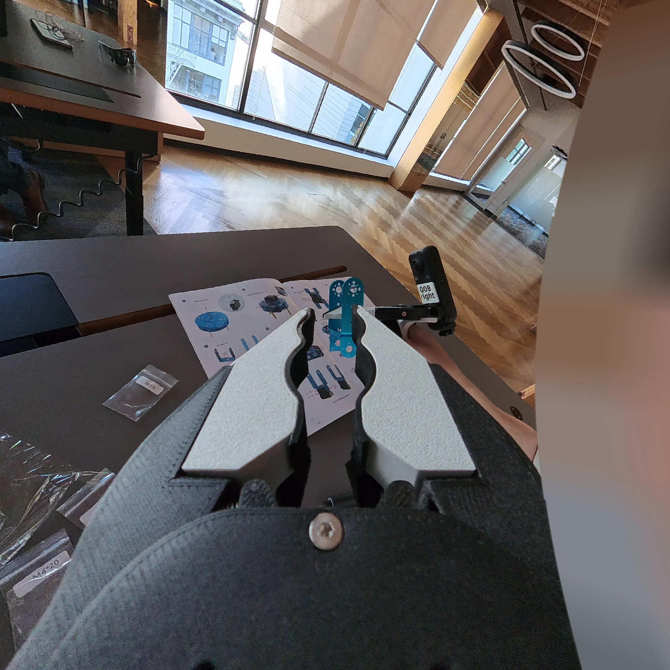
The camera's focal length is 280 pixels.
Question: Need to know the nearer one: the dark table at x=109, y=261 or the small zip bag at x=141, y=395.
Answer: The small zip bag

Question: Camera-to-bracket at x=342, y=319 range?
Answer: 14.0 cm

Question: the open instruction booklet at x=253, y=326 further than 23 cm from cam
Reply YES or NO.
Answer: YES

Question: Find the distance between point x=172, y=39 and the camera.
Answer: 254.2 cm

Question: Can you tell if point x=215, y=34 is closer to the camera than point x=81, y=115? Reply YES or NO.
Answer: NO

